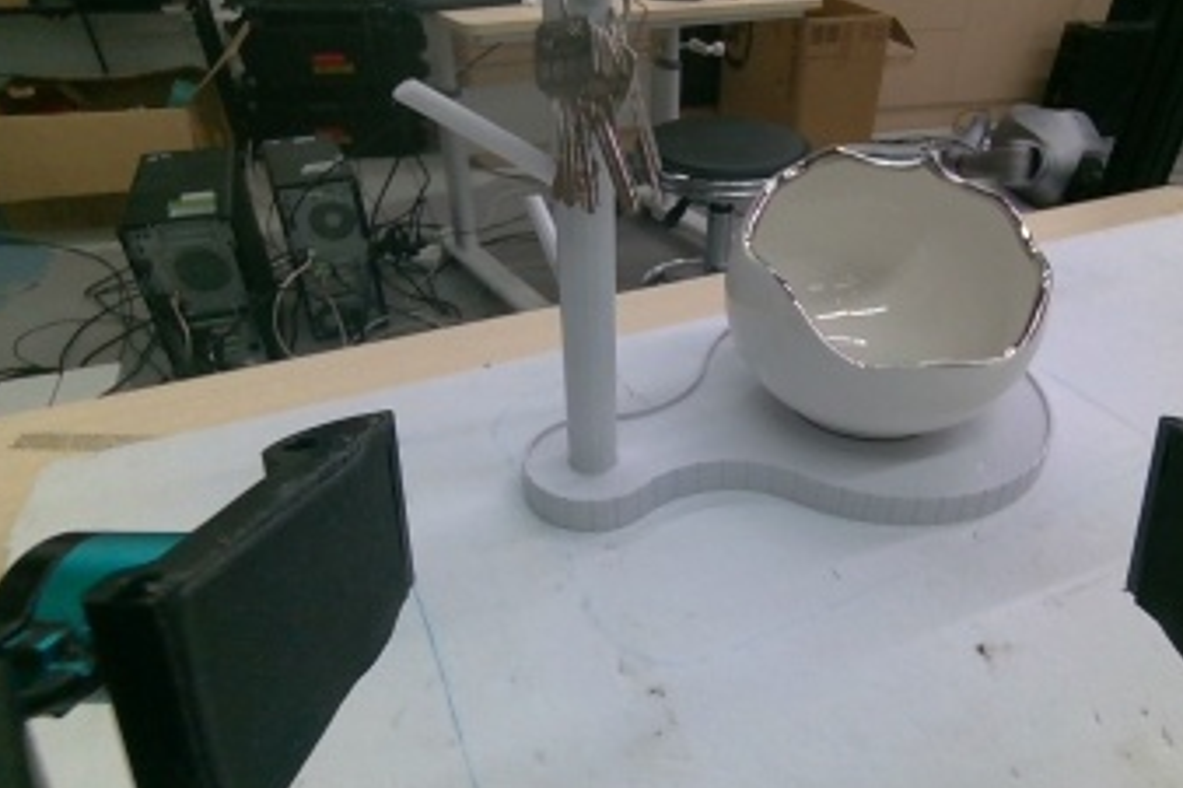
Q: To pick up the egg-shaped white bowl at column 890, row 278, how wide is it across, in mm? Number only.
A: 130
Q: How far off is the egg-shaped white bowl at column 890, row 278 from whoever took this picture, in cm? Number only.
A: 37.4
